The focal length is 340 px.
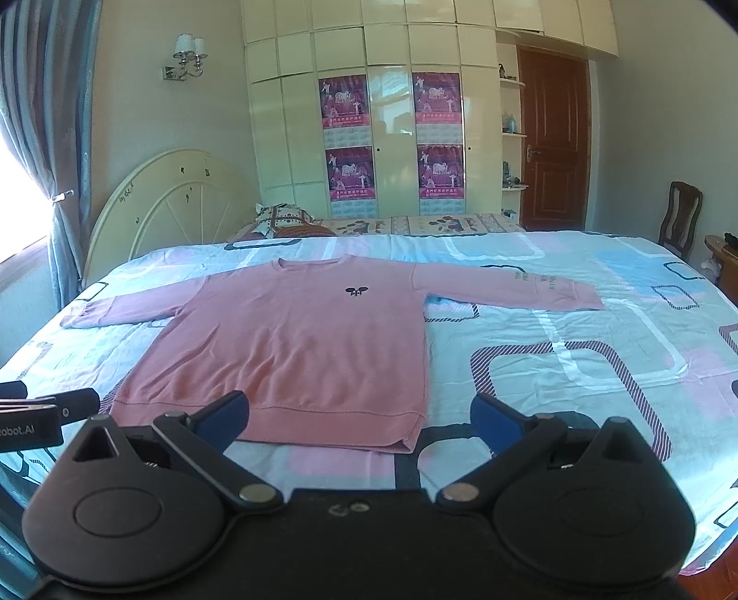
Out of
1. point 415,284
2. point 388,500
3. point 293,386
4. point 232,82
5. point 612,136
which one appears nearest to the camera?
point 388,500

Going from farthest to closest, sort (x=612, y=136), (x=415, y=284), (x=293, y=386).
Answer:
(x=612, y=136) > (x=415, y=284) > (x=293, y=386)

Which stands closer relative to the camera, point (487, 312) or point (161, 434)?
point (161, 434)

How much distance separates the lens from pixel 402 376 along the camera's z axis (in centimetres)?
44.4

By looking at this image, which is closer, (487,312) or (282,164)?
(487,312)

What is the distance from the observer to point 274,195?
2.824 meters

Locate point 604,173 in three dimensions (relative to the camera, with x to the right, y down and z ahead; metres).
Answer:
(2.547, -1.492, 2.721)

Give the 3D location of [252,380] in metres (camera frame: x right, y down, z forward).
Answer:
(-0.154, 0.091, 0.459)

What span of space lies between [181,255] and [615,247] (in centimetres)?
132.9

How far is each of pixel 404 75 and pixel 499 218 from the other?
54.95 inches

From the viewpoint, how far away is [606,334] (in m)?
0.472

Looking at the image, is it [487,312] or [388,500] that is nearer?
[388,500]

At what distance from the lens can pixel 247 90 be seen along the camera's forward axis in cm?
233.6

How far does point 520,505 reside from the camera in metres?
0.049

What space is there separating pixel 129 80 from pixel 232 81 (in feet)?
4.003

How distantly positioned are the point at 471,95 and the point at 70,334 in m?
2.974

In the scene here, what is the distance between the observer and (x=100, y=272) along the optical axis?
3.452 feet

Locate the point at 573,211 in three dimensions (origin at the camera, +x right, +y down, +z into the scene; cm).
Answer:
(230.9, -113.7, 313.9)

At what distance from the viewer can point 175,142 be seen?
1.558m

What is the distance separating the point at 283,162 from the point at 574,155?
9.612 feet

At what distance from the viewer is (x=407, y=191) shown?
275.7cm

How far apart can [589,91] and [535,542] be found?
411.9 cm

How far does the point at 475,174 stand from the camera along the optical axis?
8.692 ft
